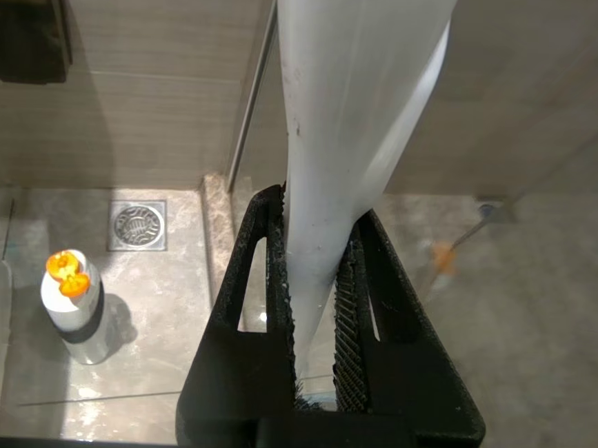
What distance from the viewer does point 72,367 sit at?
623mm

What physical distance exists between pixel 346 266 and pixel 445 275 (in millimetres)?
834

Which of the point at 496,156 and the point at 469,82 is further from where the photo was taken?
the point at 496,156

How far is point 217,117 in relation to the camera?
68.4 centimetres

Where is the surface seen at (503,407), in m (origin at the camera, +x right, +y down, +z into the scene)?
(0.340, 0.309, 0.769)

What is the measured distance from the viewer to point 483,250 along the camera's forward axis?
3.107 feet

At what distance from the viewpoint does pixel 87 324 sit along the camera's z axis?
0.504 m

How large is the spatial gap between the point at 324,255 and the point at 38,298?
2.278 feet

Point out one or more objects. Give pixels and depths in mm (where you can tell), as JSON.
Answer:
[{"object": "orange cap", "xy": [74, 284], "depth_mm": 429}, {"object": "floor drain", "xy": [137, 226], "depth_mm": 769}, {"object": "toilet brush", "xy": [352, 80]}]

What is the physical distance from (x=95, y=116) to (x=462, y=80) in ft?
1.810

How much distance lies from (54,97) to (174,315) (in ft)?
1.228

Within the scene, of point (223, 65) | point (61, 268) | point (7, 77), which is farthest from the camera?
point (223, 65)

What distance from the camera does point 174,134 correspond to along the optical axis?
27.63 inches

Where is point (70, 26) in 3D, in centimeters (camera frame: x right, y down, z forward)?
(-26.9, -23.3, 50.1)

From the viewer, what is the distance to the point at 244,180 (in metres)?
0.778

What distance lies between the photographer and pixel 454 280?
0.894 meters

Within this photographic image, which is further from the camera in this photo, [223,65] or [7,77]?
[223,65]

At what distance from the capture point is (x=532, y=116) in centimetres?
80.8
